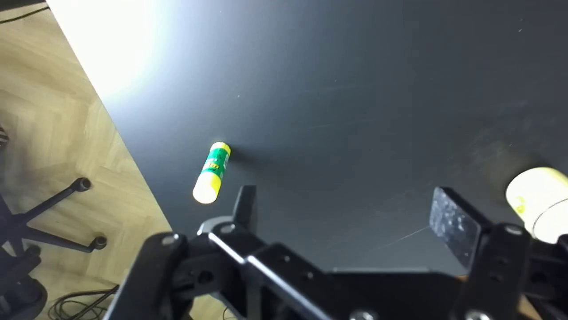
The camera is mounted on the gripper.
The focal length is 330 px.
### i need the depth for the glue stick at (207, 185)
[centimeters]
about 41.7 cm

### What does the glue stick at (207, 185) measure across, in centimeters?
about 3.1 cm

